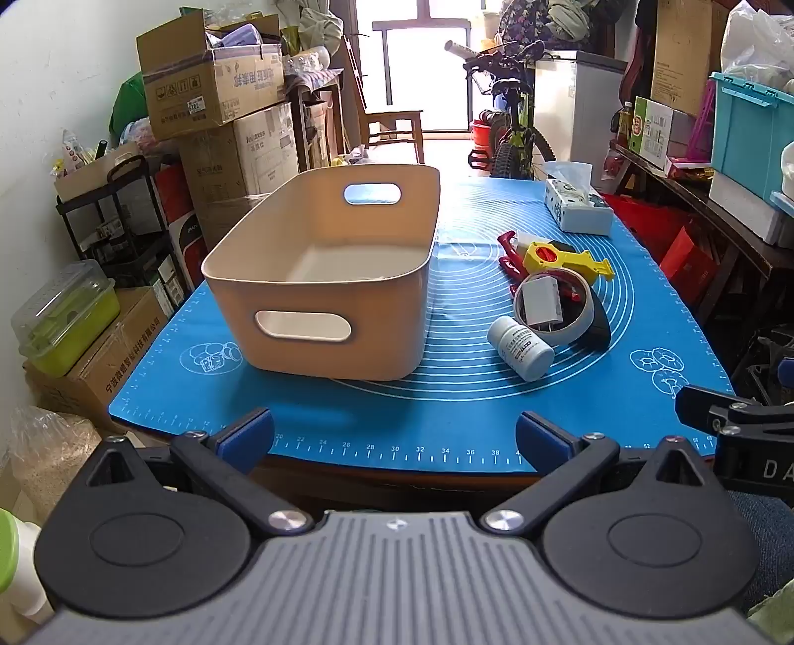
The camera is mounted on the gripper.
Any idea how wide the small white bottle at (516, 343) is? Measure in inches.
Probably around 1.5in.
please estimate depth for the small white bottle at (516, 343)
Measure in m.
The small white bottle at (516, 343) sits about 0.320m away.
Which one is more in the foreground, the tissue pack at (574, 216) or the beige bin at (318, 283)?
The beige bin is closest.
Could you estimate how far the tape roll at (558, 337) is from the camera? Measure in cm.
About 34.0cm from the camera.
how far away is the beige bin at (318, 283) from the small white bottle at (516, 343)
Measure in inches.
They're about 7.1in apart.
